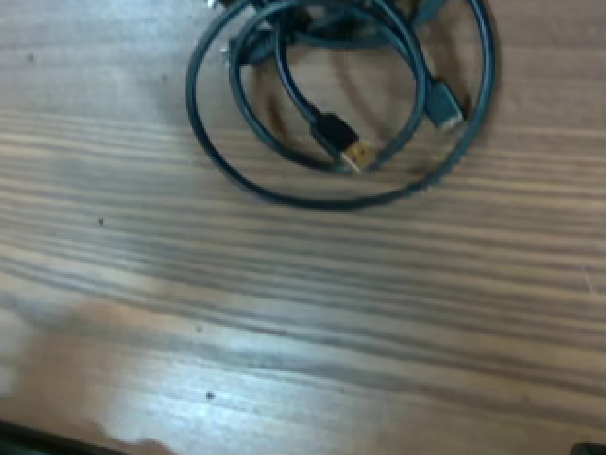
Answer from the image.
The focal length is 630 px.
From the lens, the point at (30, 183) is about 406 mm away.
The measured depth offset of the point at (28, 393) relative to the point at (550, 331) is 131 mm.
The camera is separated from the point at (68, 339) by 424 mm.
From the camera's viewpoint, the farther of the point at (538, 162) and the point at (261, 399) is the point at (261, 399).
